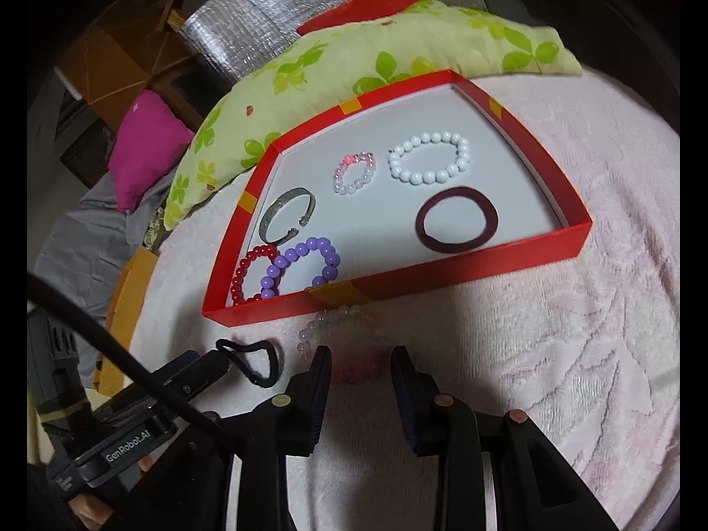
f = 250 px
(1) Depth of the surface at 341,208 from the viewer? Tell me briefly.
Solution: Roughly 19.1 cm from the viewpoint.
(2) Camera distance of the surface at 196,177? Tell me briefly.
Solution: 38.3 cm.
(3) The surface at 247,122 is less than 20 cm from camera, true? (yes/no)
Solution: No
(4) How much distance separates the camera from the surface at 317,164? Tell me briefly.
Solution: I'd say 24.4 cm.
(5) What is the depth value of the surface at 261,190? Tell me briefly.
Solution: That's 27.0 cm.
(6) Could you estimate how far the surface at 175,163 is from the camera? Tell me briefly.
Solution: 57.2 cm from the camera.
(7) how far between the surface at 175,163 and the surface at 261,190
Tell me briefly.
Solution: Around 62.7 cm.
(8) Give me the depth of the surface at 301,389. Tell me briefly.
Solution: Looks like 9.0 cm.
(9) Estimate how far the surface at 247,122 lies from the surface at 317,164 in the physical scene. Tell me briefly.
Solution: Roughly 20.3 cm.
